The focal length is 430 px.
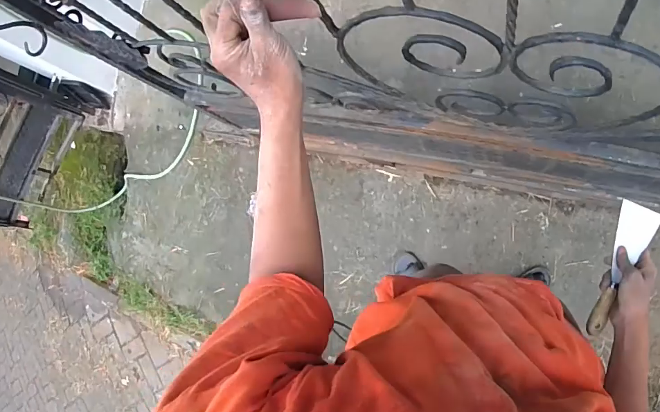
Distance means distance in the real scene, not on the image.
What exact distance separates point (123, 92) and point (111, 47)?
1.411 m

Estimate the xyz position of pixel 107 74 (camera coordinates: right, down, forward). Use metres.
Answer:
(-1.230, -0.666, 1.987)

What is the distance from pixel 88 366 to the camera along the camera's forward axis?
2132mm

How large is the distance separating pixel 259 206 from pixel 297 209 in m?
0.038

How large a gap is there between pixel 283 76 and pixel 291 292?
0.191 meters

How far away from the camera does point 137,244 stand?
201.7cm

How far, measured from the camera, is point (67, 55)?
2.290m

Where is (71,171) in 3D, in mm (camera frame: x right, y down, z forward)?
(-1732, -186, 2441)

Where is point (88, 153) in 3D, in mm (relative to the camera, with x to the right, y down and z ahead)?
(-1526, -286, 2339)

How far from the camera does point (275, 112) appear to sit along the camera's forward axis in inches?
14.65

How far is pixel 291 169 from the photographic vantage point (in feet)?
1.329

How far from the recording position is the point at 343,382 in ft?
0.849

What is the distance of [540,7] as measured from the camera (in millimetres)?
1170

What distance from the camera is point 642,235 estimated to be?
1.622ft

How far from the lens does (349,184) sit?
154.3cm
